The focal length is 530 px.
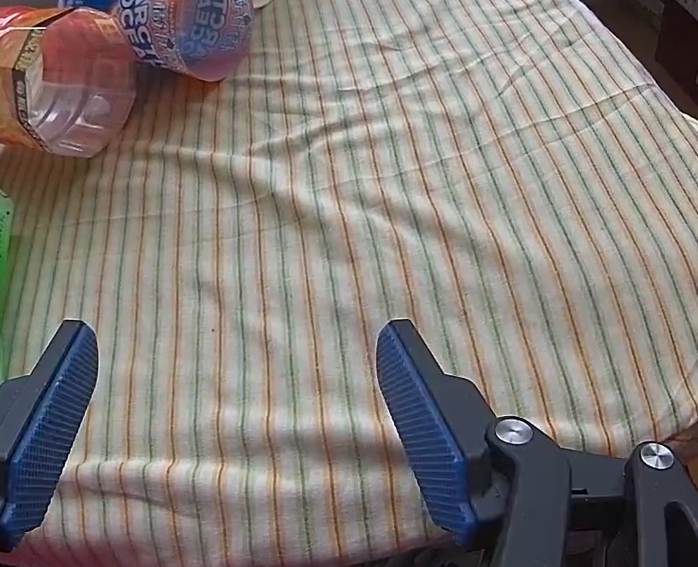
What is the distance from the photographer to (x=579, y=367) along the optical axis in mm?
169

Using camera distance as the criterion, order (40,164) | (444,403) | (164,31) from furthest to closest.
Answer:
(40,164), (164,31), (444,403)

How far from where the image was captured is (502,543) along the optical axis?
0.202ft

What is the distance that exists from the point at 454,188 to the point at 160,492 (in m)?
0.16

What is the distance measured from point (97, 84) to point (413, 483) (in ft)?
0.79

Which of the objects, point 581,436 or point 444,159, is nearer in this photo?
point 581,436

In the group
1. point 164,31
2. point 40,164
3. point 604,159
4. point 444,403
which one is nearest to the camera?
point 444,403

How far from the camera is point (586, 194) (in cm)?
19.9

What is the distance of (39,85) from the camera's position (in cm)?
20.3

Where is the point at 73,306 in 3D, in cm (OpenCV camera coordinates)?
(-12.1, 1.4, 21.3)

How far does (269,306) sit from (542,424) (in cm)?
11.0

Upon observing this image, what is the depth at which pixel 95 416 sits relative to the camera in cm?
18.5

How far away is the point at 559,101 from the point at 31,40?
255mm

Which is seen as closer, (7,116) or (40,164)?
(7,116)

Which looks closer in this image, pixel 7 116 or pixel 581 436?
pixel 581 436

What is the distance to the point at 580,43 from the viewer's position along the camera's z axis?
9.61 inches

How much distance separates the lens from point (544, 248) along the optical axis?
0.626ft

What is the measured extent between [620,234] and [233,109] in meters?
0.20

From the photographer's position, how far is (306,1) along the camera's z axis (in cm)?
29.3

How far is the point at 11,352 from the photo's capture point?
0.669 ft

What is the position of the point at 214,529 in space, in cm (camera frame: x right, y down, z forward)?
(-4.0, 8.4, 16.0)

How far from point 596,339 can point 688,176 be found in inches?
3.65

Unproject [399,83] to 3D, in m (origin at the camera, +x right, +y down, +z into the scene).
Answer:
(0.027, -0.096, 0.245)
